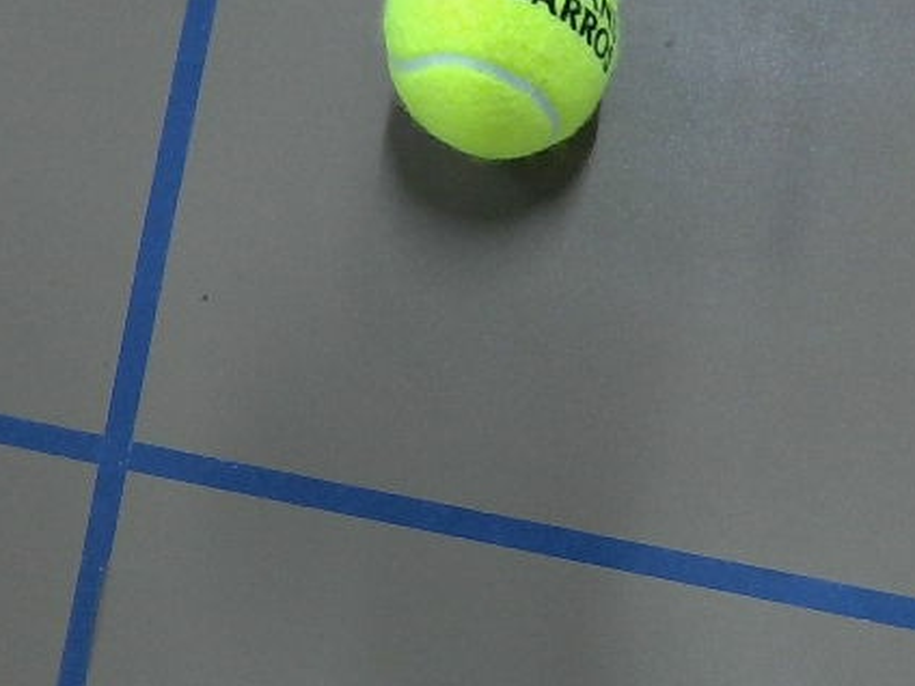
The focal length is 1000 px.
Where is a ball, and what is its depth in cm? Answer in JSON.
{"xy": [499, 16], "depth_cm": 26.3}
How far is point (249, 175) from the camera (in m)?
0.336
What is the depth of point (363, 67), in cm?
33.2
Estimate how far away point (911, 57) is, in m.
0.317
